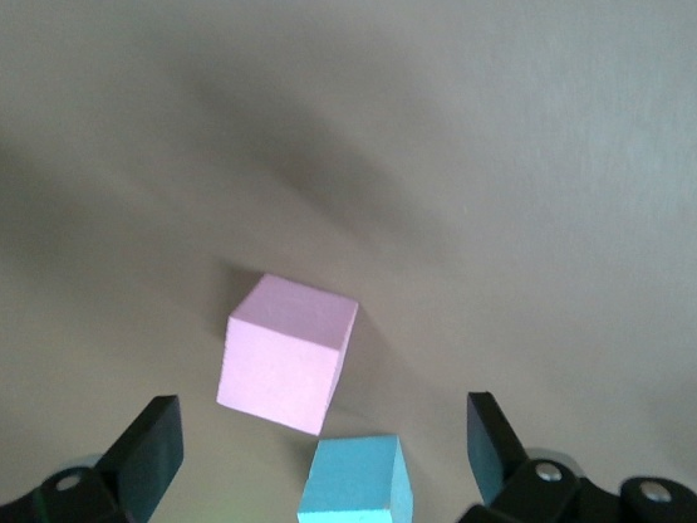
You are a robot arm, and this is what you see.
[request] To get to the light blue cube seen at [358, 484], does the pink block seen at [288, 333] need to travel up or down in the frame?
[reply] down
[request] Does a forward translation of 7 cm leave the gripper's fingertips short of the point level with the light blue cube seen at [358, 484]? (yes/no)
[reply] yes
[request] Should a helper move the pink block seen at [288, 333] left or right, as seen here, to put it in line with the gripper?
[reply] right
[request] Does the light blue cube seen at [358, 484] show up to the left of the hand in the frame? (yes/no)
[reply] no
